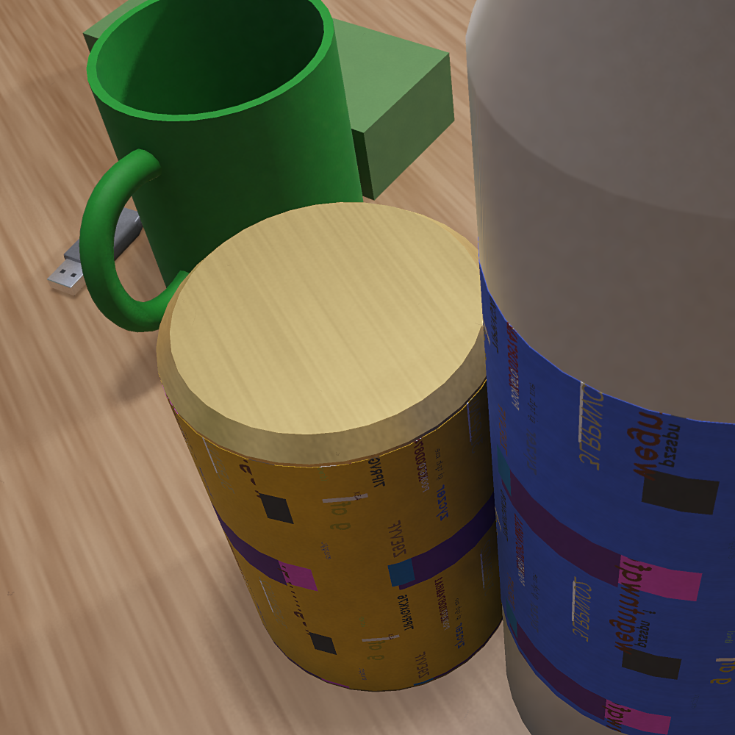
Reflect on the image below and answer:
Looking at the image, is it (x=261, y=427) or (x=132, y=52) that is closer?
(x=261, y=427)

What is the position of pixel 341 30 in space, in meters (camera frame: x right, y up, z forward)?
(-0.011, 0.136, 0.434)

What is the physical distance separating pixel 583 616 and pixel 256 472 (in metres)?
0.068

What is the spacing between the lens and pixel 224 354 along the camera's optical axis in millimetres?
218

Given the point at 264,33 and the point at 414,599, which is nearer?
the point at 414,599

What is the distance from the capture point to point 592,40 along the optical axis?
118 millimetres

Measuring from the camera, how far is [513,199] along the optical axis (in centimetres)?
13.9

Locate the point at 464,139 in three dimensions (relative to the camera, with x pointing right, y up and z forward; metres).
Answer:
(0.039, 0.091, 0.429)

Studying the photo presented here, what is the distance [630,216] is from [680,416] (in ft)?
0.113

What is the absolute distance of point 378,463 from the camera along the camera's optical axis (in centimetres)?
20.4

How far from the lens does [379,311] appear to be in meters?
0.220

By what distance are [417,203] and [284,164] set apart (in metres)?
0.094

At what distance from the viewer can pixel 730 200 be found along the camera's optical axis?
116 mm

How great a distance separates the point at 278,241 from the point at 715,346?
12.5 cm

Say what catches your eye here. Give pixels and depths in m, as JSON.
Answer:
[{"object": "mug", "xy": [215, 151], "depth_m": 0.314}]

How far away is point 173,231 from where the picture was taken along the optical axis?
34.5 cm

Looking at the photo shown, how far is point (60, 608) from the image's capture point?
0.311m

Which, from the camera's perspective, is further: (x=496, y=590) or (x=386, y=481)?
(x=496, y=590)
